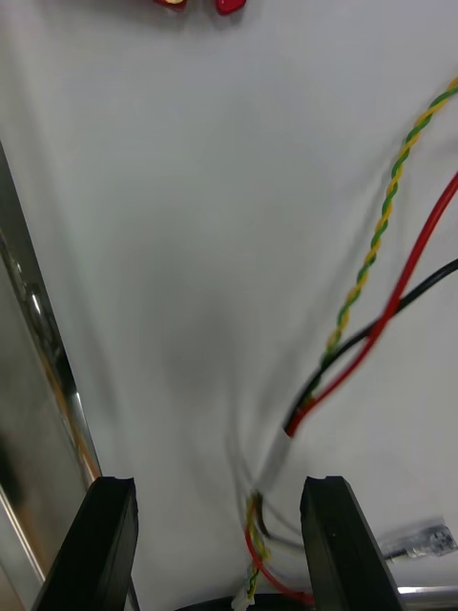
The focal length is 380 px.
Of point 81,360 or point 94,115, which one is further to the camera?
point 81,360

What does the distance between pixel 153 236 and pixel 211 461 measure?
0.251ft

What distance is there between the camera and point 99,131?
0.091 meters

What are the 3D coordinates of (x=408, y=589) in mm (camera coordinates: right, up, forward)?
(72, -109, 143)

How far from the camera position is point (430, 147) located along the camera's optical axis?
0.294 feet

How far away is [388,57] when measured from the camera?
0.084 m

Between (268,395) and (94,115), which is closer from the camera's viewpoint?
(94,115)

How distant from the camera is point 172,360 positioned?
0.112 metres

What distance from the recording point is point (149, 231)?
0.325 feet

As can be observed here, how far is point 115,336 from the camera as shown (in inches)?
4.34

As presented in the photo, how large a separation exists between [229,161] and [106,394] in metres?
0.078

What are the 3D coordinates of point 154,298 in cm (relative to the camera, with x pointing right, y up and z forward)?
(-1.9, 0.2, 10.6)

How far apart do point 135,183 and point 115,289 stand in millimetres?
29

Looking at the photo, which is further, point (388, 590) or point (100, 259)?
point (100, 259)

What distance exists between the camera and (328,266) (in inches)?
3.98

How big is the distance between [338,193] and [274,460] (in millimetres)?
86

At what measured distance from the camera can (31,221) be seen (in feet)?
0.325

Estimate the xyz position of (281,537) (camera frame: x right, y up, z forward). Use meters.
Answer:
(0.022, -0.085, 0.136)

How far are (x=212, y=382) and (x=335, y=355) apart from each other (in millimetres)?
37

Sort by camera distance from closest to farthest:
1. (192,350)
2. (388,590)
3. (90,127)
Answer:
1. (388,590)
2. (90,127)
3. (192,350)

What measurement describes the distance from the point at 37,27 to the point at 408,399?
138mm

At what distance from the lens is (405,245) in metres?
0.098

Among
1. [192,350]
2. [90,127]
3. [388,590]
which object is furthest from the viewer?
[192,350]
